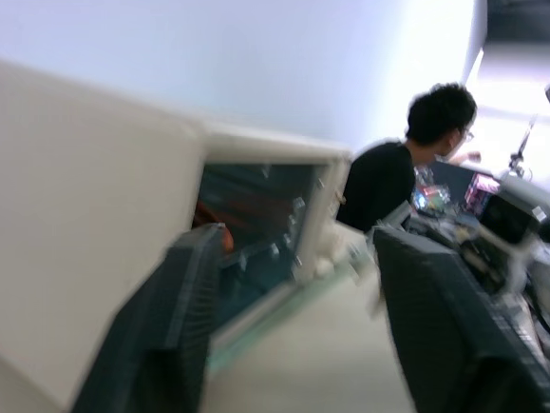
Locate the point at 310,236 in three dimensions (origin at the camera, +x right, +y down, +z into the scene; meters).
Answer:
(0.039, 0.034, 0.425)

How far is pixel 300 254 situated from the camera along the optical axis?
433 mm

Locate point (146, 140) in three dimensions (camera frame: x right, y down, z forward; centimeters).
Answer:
(-5.8, -3.0, 17.0)

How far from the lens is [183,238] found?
0.088 meters

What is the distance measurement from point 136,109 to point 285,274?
30.1cm

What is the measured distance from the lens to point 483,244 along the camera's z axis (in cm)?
34.4

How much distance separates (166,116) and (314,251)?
0.298 m

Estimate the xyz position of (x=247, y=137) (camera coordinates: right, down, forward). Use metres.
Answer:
(-0.015, -0.037, 0.200)

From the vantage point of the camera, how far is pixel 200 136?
6.39 inches

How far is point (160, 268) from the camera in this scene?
7.5 centimetres

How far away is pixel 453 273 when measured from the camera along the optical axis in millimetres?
72

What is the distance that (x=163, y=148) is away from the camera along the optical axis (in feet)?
0.547

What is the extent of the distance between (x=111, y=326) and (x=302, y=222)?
366mm

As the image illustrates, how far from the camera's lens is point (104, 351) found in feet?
0.206

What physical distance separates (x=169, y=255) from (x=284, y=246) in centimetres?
36.0

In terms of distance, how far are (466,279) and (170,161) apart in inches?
5.16

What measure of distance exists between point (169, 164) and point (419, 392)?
0.433ft

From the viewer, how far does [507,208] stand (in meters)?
0.326
